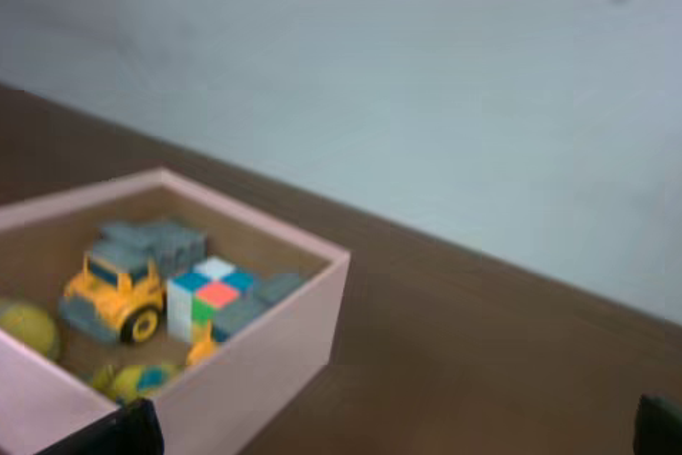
- What's the approach-axis offset to the ball at <23, 319> from the fingertips?
- about 164 mm
- distance from fingertips to the truck at <112, 304>?
- about 301 mm
- How far must the arm move sideways so the gripper is aligned with the ball at <23, 319>?
- left: 222 mm
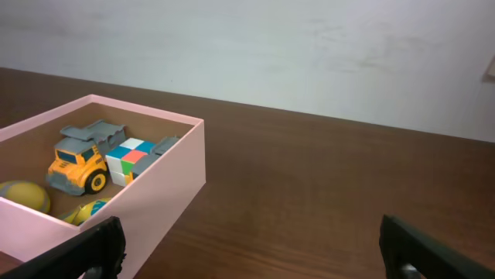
- What's the approach-axis offset to the ball from the fingertips?
- about 141 mm
- distance from fingertips to the truck at <78, 170>?
- about 300 mm
- How far must the arm move sideways so the gripper is aligned with the ball?
- left: 236 mm
